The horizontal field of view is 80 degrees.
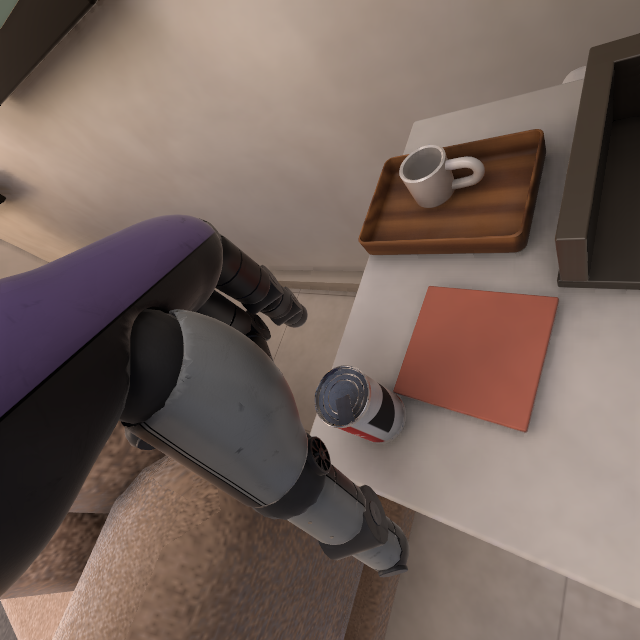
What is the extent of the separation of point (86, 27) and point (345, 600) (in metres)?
1.284

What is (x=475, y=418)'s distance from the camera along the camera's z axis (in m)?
0.328

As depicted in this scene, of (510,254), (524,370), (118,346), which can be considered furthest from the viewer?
(510,254)

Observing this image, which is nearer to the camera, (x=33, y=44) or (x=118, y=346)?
(x=118, y=346)

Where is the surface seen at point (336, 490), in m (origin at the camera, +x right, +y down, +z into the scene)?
(0.008, 0.079, 0.176)

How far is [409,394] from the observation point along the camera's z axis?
362mm

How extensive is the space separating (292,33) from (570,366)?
0.750 m

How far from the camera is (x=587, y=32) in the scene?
55.8 cm

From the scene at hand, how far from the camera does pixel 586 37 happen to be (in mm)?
565

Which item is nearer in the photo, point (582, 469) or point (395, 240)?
point (582, 469)

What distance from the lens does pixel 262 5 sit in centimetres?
68.0

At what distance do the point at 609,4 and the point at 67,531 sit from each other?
3.306ft

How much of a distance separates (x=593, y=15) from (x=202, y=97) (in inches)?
31.71

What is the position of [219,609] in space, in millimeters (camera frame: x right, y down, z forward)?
(-110, 316, 411)

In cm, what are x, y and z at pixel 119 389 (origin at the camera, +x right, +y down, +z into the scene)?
(-5.6, 1.9, 10.5)

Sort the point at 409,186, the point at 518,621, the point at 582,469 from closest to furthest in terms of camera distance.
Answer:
the point at 582,469 < the point at 409,186 < the point at 518,621

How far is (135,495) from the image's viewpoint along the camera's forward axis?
0.452 metres

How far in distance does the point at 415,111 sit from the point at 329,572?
85.8cm

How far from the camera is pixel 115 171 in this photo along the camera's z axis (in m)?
1.475

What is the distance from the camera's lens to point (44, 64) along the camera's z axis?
3.364ft

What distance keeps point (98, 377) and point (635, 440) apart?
0.333m

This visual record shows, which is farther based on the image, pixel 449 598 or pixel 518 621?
pixel 449 598

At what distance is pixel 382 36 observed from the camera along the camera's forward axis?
0.661m
